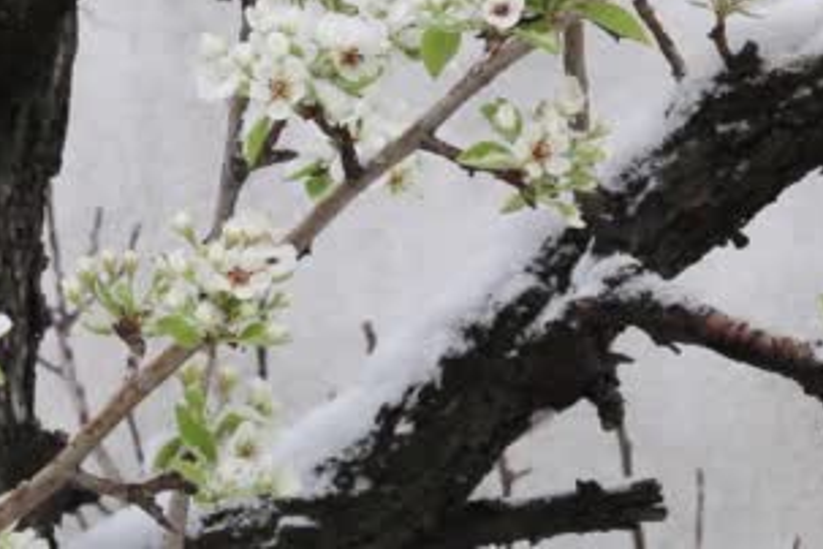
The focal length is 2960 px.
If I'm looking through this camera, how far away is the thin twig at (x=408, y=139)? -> 1.54 m
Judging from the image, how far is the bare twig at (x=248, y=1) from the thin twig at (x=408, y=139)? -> 0.52 m
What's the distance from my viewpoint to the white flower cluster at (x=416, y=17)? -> 1.47 m
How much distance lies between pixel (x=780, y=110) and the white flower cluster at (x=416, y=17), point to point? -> 0.40 m
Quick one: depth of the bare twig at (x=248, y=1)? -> 2.04 m
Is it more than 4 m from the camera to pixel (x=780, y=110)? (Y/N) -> N
